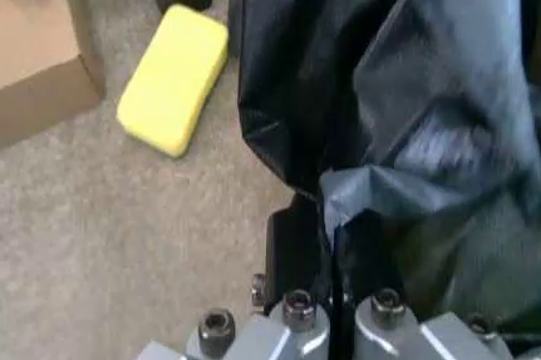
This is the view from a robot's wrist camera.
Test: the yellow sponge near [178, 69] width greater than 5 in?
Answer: no
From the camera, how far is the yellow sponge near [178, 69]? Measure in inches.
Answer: The yellow sponge near [178, 69] has a depth from the camera of 15.5 in.
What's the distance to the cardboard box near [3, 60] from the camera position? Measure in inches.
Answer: The distance between the lens and the cardboard box near [3, 60] is 14.2 in.
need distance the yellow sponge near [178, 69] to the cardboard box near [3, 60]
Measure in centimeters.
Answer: The vector from the yellow sponge near [178, 69] to the cardboard box near [3, 60] has a length of 15.3 cm.
